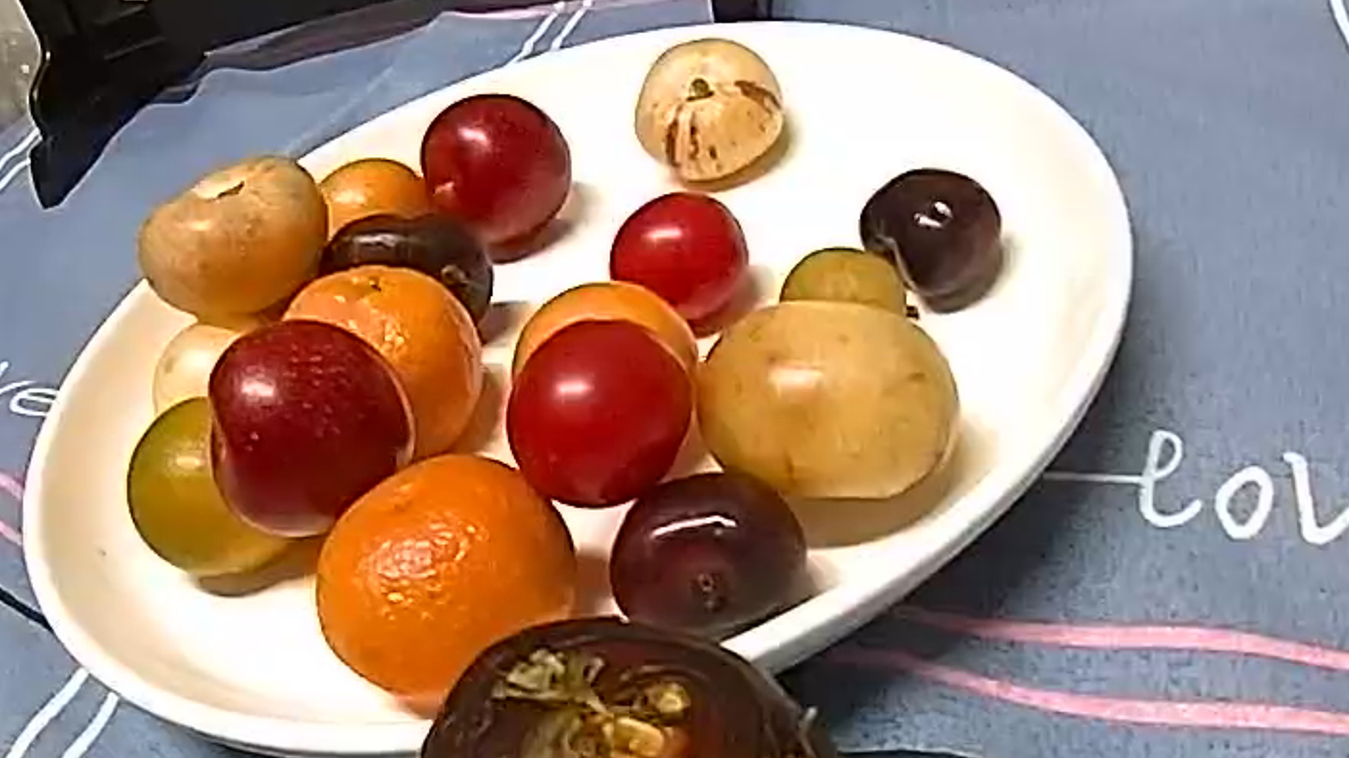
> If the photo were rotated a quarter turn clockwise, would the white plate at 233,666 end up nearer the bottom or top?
Top
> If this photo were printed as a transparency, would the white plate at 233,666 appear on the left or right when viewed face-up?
Left
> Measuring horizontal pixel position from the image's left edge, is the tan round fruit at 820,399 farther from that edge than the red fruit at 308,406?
Yes
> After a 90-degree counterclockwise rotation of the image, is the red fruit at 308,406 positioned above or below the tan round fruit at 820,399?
Below
